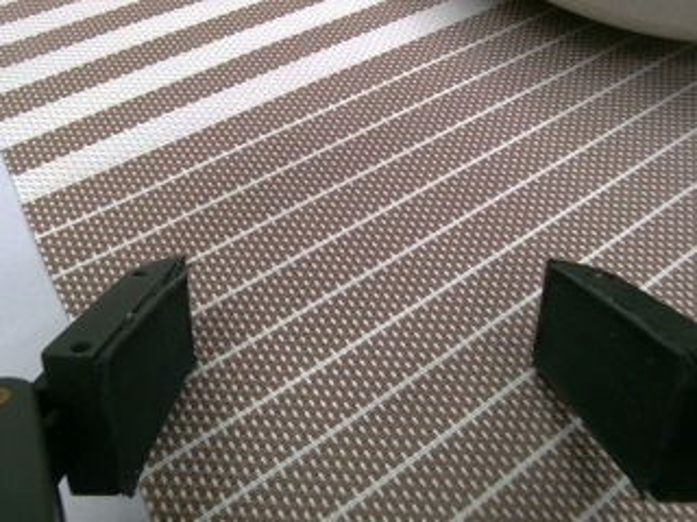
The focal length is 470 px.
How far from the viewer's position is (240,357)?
0.332ft

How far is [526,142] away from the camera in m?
0.138

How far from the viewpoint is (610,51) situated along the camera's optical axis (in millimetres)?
161

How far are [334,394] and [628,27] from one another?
136 millimetres

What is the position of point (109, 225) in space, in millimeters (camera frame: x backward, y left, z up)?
(-116, 60, 9)

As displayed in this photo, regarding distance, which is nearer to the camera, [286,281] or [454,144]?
[286,281]

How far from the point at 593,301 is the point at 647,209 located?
0.235 feet

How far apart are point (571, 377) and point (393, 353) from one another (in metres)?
0.036

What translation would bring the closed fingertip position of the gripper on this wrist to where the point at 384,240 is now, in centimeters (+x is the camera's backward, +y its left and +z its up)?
(-0.5, -0.6, 1.3)

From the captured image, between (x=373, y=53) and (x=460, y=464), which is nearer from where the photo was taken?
(x=460, y=464)

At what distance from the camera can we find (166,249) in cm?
11.4

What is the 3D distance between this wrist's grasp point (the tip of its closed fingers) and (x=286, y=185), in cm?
3.6

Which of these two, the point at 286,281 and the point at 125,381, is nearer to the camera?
the point at 125,381

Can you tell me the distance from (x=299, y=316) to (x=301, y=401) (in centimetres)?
1.9

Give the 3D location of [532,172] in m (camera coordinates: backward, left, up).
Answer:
(-0.132, -0.050, 0.024)

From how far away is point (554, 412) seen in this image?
0.328ft

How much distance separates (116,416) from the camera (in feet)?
0.205

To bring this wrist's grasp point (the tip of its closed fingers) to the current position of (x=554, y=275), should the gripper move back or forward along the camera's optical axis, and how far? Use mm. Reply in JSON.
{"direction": "back", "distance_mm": 30}

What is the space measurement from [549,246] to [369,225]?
45 millimetres

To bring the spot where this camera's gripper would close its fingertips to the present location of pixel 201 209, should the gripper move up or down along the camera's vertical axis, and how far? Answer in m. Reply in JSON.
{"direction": "up", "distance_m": 0.021}

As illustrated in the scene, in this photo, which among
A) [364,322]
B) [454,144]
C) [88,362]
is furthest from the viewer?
[454,144]

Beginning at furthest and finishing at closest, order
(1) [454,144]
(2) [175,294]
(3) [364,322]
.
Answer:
(1) [454,144] > (3) [364,322] > (2) [175,294]

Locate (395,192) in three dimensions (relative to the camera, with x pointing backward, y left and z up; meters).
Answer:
(-0.126, -0.012, 0.018)

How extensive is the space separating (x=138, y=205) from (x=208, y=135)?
0.094ft

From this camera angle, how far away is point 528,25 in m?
0.165

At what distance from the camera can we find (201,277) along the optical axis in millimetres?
110

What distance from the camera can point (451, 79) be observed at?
0.149 m
